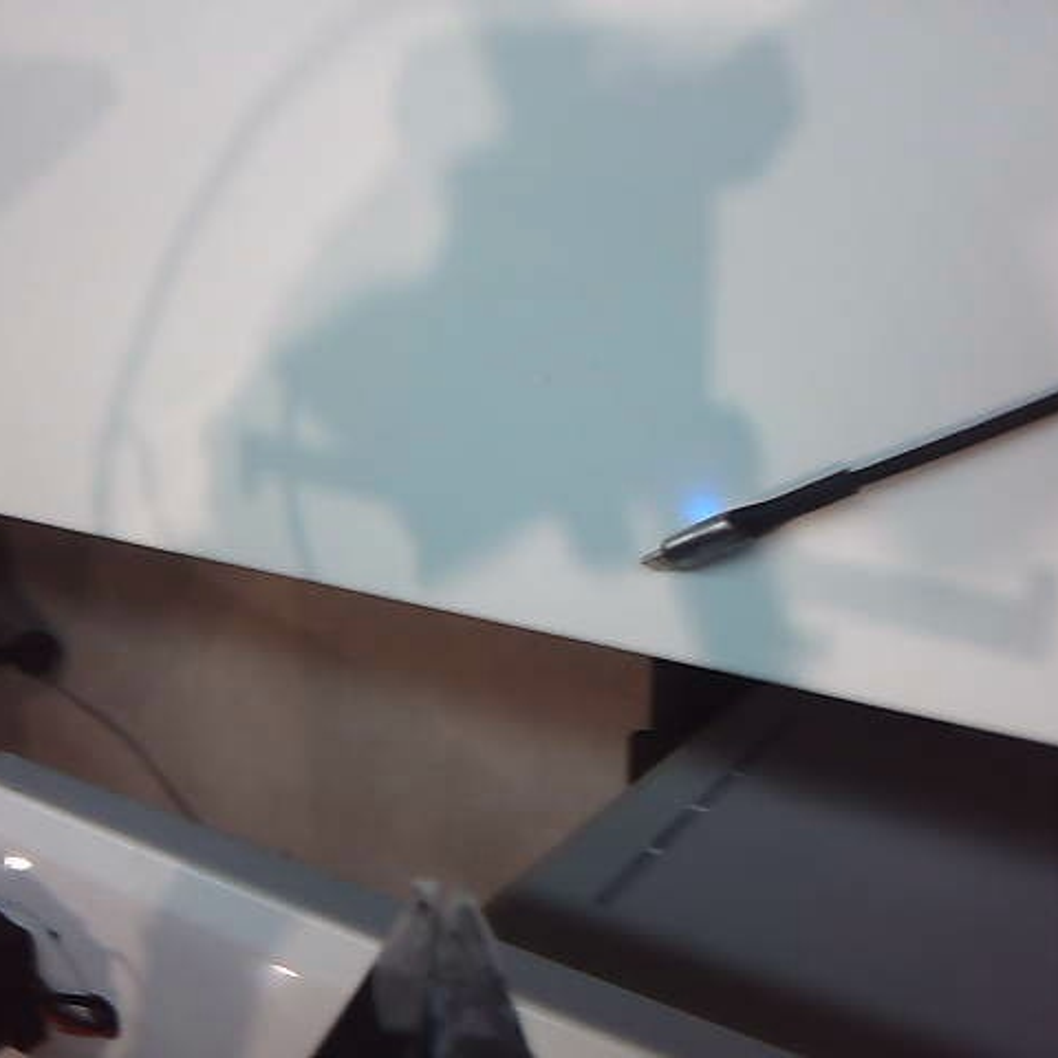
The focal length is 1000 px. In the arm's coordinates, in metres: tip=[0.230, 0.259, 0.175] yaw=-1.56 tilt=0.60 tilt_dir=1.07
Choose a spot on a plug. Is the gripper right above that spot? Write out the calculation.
Plug: at (737, 525)
Spot straight below the gripper: (845, 553)
Error right in the picture ≈ -0.022 m
Error up in the picture ≈ 0.004 m
Picture right, in the arm's axes = (cos(yaw), sin(yaw)) = (cos(-1.56), sin(-1.56)) = (0.011, -1.000)
Picture up, in the arm's axes = (-sin(yaw), cos(yaw)) = (1.000, 0.011)
Move = error right × picture right + error up × picture up = -0.022 × (0.011, -1.000) + 0.004 × (1.000, 0.011) = (0.004, 0.022) m
New position = tip + move = (0.230, 0.259) + (0.004, 0.022) = (0.234, 0.281) m
Length of the move = √(0.004² + 0.022²) = 0.022 m
Lined up (within 0.02 m)? 0.022 ≥ 0.02, so no
